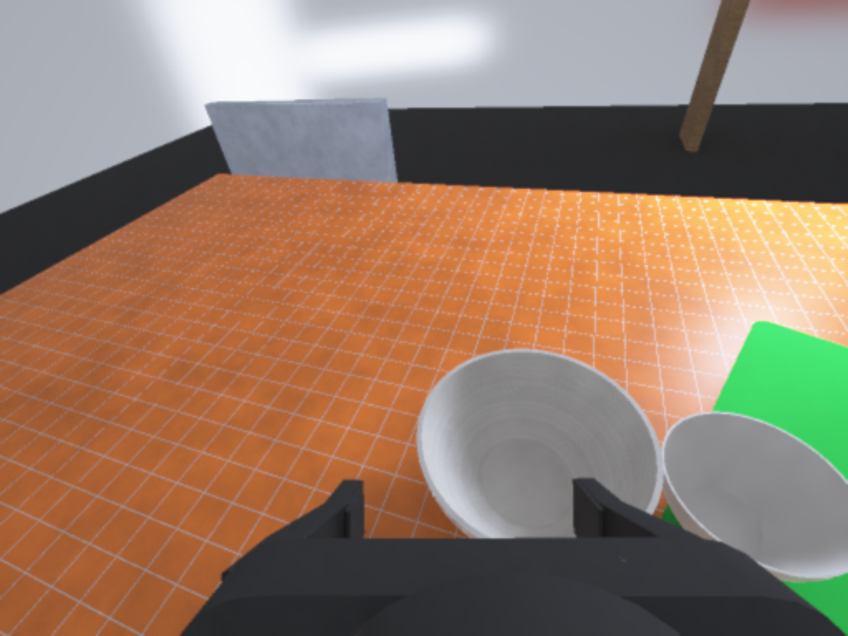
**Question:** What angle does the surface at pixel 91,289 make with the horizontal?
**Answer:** 0 deg

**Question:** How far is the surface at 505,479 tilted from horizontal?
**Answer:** 0 deg

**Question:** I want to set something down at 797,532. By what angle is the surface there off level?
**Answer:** 55 deg

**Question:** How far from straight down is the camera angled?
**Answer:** 50 deg

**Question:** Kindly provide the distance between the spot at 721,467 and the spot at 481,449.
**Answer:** 16 centimetres

